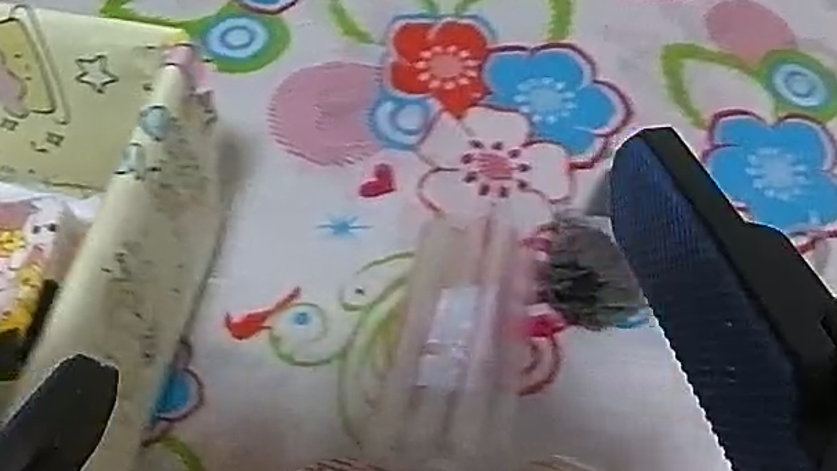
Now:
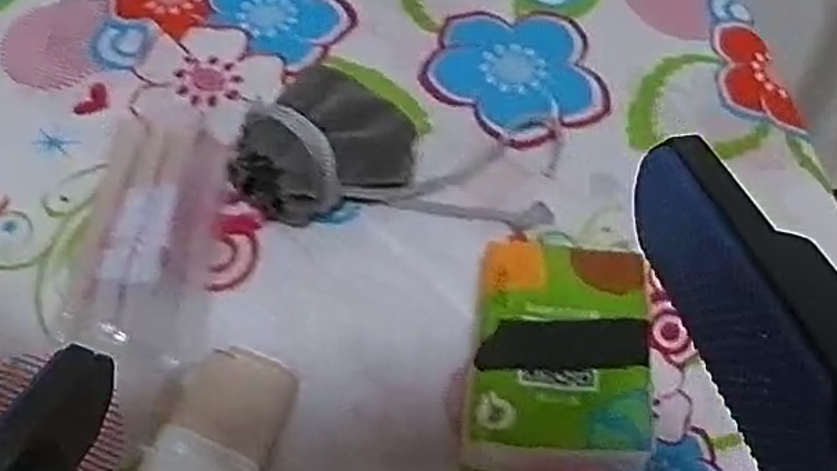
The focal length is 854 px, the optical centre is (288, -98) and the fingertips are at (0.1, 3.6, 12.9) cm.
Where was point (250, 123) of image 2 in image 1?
[569, 230]
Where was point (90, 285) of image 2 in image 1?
[412, 394]
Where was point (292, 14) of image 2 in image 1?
[569, 99]
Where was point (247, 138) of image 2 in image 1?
[567, 246]
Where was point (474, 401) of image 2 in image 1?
out of view
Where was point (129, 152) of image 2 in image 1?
[441, 250]
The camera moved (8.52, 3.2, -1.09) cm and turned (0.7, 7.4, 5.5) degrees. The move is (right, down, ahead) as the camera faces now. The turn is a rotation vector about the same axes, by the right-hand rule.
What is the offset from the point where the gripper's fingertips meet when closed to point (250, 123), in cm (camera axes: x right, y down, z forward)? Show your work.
In image 1: (569, 230)
Lens distortion: too large to triangulate
Estimated depth: about 28.0 cm
Right of the camera: about -1.3 cm
Down from the camera: about 7.4 cm
From the fingertips = (right, down, depth) - fingertips = (-1.3, 7.4, 28.0) - (0.1, 3.6, 12.9) = (-1.4, 3.8, 15.1) cm
Would the fingertips close on that exact spot? no
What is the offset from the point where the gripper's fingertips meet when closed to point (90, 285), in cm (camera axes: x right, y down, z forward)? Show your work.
In image 1: (412, 394)
Lens distortion: too large to triangulate
Estimated depth: about 24.4 cm
Right of the camera: about -6.2 cm
Down from the camera: about 12.0 cm
From the fingertips = (right, down, depth) - fingertips = (-6.2, 12.0, 24.4) - (0.1, 3.6, 12.9) = (-6.3, 8.4, 11.5) cm
Would the fingertips close on that exact spot? no
